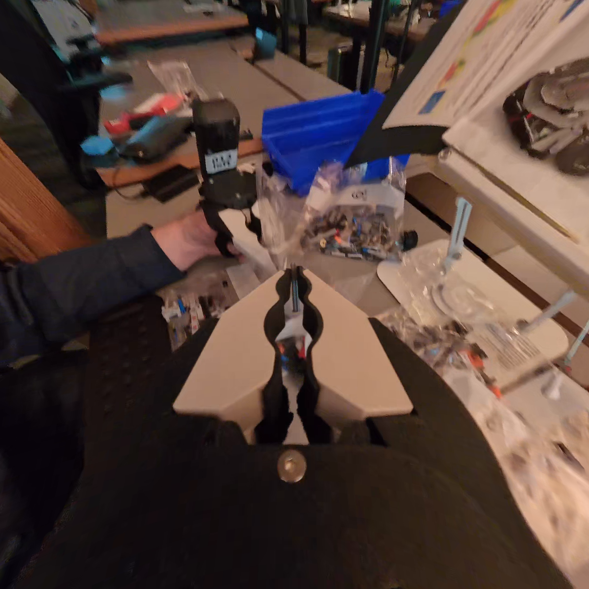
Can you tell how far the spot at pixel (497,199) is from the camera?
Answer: 22.3 cm.
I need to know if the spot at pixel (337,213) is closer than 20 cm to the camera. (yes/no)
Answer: No.
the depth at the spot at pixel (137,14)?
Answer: 141.9 cm.
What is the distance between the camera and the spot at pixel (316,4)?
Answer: 333.5 cm.
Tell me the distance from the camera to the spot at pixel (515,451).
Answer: 23.9 cm.
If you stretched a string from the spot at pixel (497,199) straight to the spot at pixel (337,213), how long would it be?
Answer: 25.5 cm.
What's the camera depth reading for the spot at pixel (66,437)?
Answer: 38.2 cm.
